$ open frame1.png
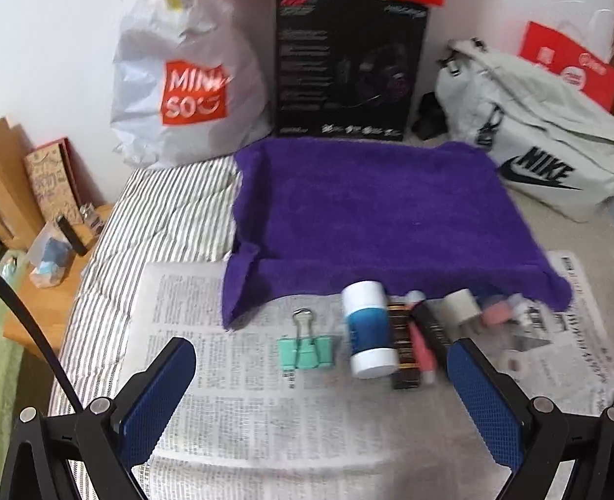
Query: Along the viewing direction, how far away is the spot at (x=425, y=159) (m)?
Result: around 0.390 m
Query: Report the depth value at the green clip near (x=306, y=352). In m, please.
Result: around 0.231 m
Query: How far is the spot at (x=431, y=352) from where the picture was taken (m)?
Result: around 0.226 m
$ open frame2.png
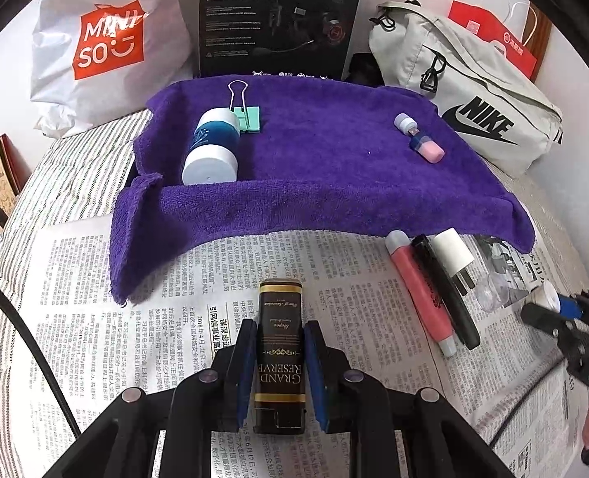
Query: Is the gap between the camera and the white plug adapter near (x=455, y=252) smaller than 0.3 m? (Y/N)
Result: Y
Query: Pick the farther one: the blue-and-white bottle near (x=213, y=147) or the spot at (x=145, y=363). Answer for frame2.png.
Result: the blue-and-white bottle near (x=213, y=147)
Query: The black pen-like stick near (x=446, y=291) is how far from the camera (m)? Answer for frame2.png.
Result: around 0.130 m
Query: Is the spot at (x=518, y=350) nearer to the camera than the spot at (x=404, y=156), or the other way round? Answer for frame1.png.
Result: the spot at (x=518, y=350)
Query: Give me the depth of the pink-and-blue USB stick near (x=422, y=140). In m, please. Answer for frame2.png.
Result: around 0.241 m
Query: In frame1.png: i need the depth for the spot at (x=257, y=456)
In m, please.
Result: around 0.183 m
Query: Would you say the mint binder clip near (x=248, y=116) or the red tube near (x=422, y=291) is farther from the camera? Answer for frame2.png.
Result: the mint binder clip
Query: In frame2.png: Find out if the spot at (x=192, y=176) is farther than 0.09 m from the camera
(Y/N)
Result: Y
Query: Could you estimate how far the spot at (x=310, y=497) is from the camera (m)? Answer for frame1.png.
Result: around 0.160 m
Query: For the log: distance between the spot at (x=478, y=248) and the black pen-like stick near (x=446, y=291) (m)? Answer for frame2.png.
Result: around 0.099 m
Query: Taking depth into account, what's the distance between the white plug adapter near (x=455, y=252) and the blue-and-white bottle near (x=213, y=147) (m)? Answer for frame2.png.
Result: around 0.171 m
